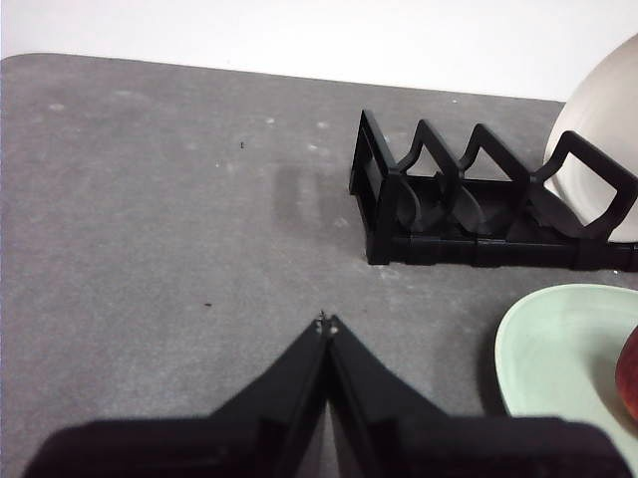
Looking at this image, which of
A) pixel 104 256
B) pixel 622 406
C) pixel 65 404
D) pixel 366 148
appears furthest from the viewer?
pixel 366 148

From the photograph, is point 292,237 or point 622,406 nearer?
point 622,406

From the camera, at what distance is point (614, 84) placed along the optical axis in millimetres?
411

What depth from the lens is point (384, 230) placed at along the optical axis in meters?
0.325

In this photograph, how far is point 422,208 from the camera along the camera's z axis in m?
0.403

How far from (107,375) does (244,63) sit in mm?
565

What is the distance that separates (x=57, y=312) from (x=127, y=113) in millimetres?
313

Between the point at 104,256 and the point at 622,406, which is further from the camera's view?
the point at 104,256

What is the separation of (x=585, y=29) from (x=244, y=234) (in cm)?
65.0

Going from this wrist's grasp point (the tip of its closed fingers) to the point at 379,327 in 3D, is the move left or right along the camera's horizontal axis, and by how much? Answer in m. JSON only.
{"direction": "right", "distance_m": 0.033}

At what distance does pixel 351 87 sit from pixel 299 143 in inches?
9.63

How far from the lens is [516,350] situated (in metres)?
0.266

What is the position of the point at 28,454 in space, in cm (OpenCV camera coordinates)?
(-13.0, 9.4, 19.7)

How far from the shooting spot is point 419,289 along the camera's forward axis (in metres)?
0.320

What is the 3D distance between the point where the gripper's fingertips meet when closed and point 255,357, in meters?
0.134

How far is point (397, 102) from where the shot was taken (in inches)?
26.10

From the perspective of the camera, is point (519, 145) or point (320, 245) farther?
point (519, 145)

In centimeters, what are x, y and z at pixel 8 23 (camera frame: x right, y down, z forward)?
(-44.5, -30.3, 63.0)

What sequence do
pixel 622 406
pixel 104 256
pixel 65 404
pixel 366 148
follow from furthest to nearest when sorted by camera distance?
pixel 366 148
pixel 104 256
pixel 622 406
pixel 65 404

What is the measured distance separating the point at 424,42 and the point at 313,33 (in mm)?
168

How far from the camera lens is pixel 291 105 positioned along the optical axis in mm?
595

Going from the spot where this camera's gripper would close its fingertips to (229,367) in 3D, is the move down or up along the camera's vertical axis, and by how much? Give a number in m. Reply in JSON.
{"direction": "down", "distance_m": 0.043}

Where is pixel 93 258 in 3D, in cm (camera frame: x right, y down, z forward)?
(-15.6, 1.3, 30.5)

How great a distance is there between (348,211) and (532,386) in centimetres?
20.2

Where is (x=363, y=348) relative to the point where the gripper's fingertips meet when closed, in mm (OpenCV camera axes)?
(9, -1, -25)

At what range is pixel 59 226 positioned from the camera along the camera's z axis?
1.080 ft

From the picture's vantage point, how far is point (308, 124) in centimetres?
54.6
